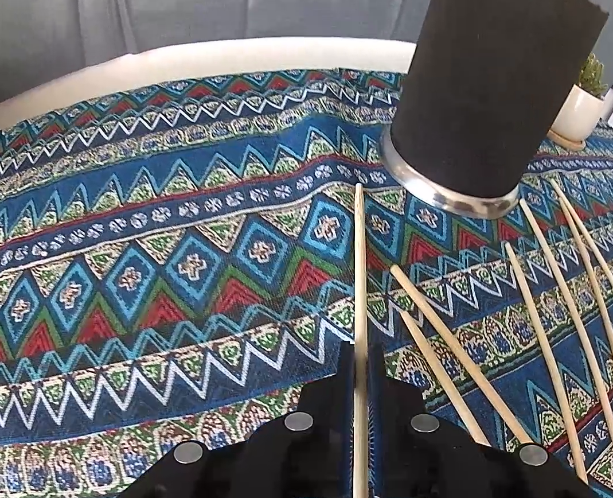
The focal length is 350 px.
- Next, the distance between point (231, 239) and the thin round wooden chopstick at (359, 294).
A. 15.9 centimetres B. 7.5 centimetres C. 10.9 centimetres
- B
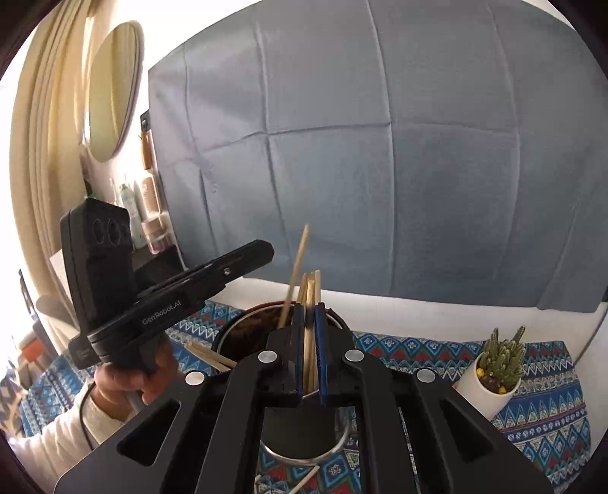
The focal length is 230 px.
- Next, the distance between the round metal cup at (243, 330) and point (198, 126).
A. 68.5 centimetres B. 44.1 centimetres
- B
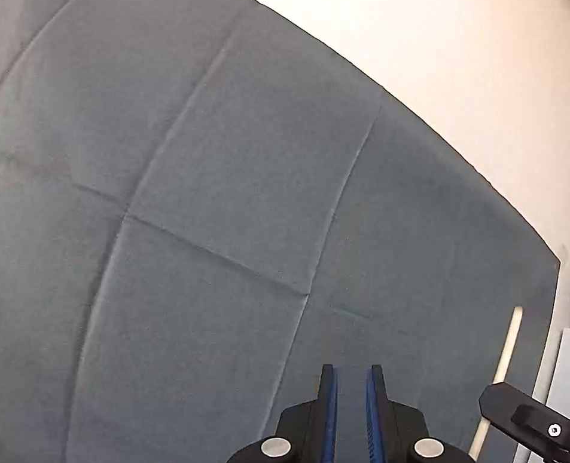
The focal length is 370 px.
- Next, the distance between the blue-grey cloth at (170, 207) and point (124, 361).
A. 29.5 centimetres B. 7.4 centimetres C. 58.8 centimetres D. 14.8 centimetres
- D
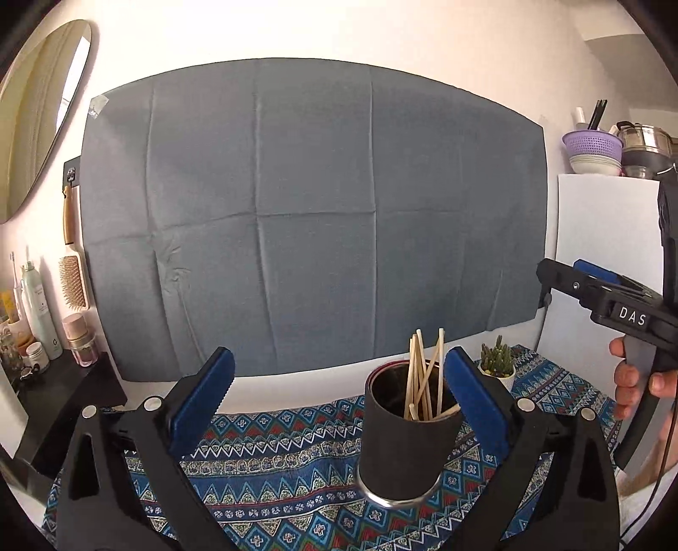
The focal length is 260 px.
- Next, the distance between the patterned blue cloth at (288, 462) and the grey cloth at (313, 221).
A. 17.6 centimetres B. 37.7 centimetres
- B
